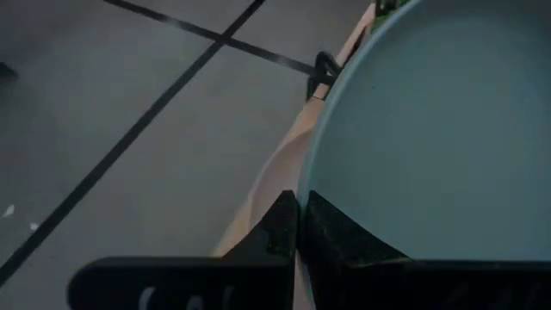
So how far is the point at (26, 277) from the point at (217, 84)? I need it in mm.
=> Around 1260 mm, point to point.
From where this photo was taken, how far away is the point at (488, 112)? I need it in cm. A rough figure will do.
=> I'd estimate 14 cm.
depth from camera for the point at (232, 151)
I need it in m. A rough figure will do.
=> Its depth is about 1.42 m.
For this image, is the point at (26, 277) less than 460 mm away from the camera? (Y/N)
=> N
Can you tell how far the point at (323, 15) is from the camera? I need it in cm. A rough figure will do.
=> 194 cm from the camera.
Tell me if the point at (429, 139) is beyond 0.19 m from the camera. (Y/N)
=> N
